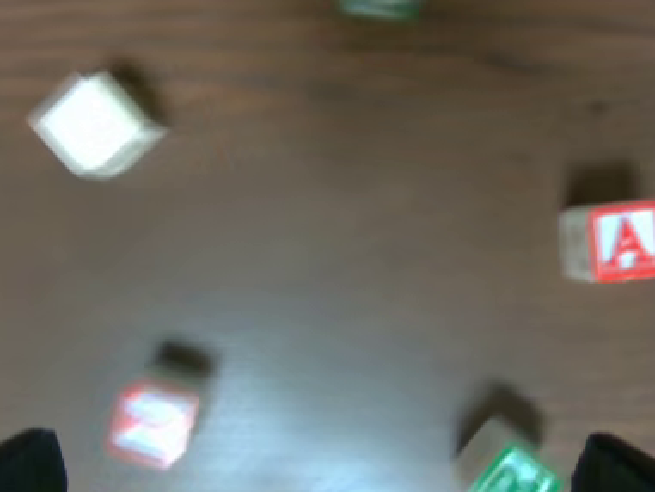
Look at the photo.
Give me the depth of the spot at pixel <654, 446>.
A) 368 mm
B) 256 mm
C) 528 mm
B
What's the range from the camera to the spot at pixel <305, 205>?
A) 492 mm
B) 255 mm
B
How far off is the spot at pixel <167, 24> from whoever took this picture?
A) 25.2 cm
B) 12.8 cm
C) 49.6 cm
A
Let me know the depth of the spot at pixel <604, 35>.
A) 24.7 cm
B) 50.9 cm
A
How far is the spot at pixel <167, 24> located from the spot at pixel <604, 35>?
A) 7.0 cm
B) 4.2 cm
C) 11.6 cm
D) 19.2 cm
D
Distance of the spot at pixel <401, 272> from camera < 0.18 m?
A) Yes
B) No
B
